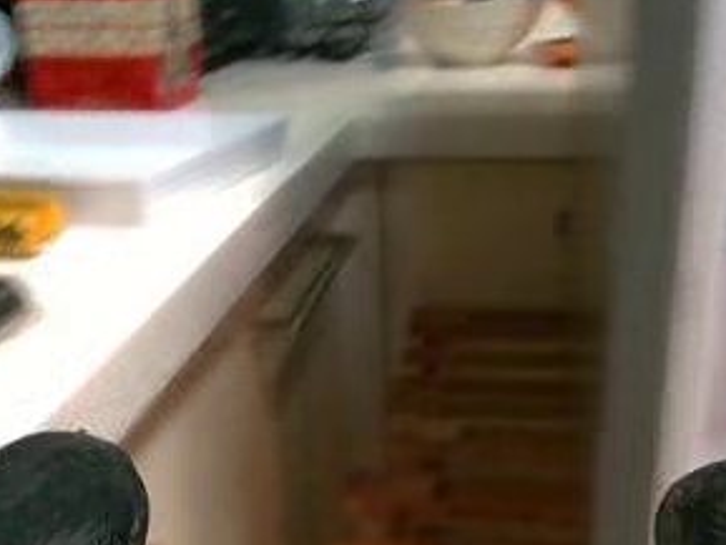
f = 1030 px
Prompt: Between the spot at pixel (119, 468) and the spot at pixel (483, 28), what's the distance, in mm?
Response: They're about 920 mm apart.

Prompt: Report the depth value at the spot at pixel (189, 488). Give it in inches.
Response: Estimated at 19.7 in.

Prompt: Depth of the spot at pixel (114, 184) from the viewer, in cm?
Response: Close to 49.9 cm.

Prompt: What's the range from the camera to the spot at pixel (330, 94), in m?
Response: The depth is 0.891 m.

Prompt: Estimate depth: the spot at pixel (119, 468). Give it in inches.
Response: Close to 3.7 in.

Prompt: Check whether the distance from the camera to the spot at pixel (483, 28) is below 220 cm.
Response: yep

